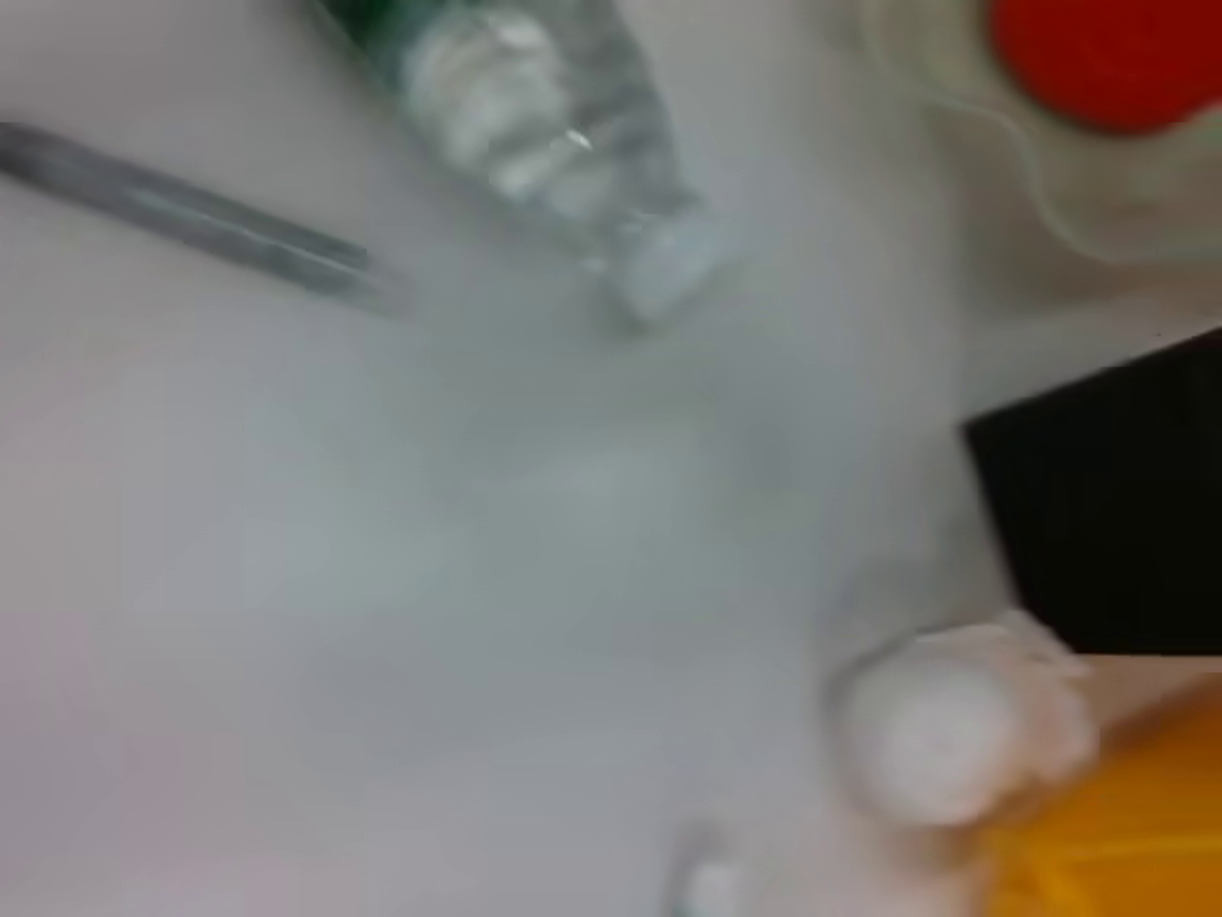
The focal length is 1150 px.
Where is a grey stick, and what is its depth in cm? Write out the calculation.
Position in the image: (193, 209)
Edge pixels: (190, 245), (209, 191)
Span in pixels = √((209 − 190)² + (245 − 191)²) = 57 px
Physical span ≈ 1.5 cm
Distance = focal length × physical span ÷ span in pixels = 1150 × 1.5 ÷ 57 = 30.3 cm
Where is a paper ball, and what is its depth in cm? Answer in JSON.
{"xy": [955, 715], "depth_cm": 32.3}
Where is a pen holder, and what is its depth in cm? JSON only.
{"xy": [1119, 499], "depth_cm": 28.0}
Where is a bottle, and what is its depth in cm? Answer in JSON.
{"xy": [554, 115], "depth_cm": 27.6}
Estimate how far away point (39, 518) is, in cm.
28.0
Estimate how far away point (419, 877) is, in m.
0.29
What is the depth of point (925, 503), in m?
0.33
